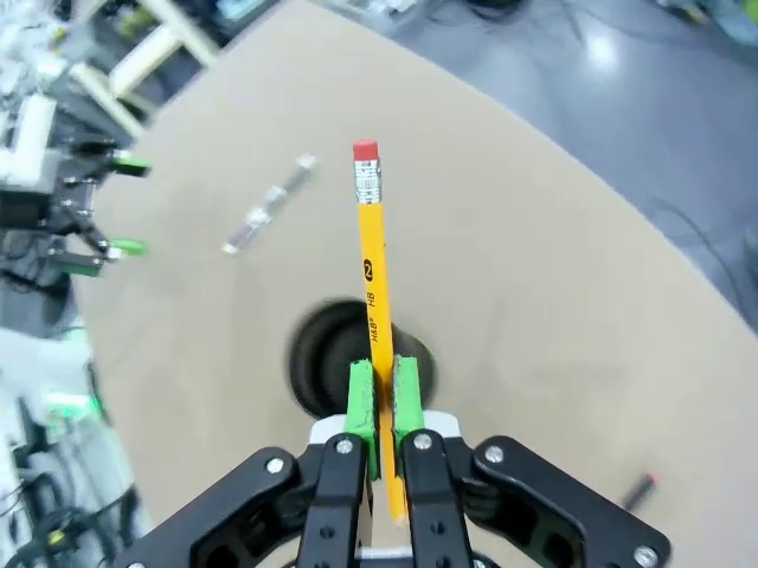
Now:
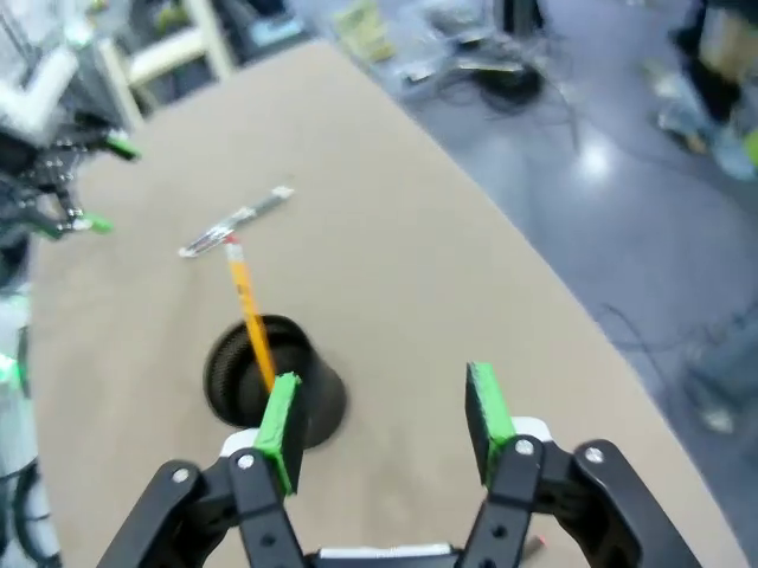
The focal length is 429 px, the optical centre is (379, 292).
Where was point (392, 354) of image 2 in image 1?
[463, 301]
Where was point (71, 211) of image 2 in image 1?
[102, 242]
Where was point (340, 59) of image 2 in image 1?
[326, 14]
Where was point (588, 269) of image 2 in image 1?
[622, 161]
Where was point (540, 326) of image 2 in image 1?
[603, 241]
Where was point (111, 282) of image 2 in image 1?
[162, 298]
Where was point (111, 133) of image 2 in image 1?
[115, 153]
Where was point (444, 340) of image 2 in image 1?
[512, 275]
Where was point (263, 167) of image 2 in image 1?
[281, 143]
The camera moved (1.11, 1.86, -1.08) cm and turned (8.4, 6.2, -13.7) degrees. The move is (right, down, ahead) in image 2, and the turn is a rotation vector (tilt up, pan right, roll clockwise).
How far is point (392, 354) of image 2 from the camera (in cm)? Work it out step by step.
In image 1: (463, 301)
Lens distortion: small
Corrected for the turn = (463, 301) rotated by (-8.4, -6.2, 13.7) degrees = (405, 378)
Disparity in y = 378 - 354 = 24 px
Pixels from centre = 378 - 292 = 86 px
Depth = (focal length * move down - pixels from centre * move ahead) / disparity = (429 * 1.86 - 86 * (-1.08)) / 24 = (797.94 - (-92.88)) / 24 = 890.82 / 24 = 37.1 cm
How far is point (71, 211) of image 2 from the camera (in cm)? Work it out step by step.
In image 1: (102, 242)
Lens distortion: too large to triangulate
Depth by eye: about 32.9 cm
